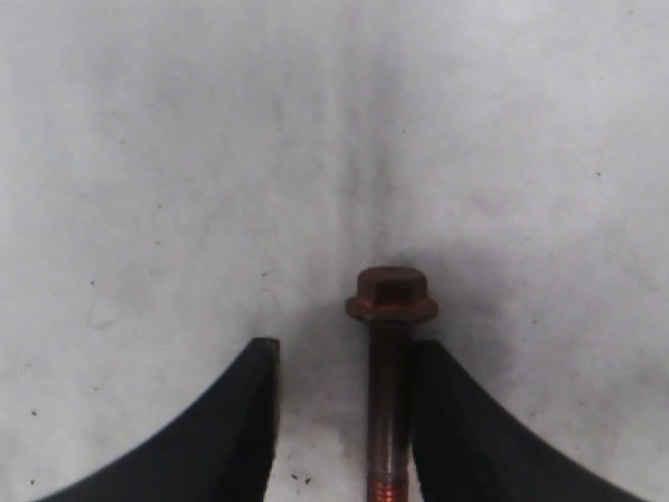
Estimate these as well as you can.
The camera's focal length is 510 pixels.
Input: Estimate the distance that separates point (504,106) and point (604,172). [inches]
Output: 1.1 inches.
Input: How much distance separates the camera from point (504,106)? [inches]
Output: 4.8 inches.
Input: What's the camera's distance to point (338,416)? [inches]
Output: 5.1 inches.
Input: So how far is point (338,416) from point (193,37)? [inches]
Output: 3.9 inches.
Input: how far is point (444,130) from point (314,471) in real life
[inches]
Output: 3.6 inches.
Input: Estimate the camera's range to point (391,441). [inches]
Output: 4.7 inches.
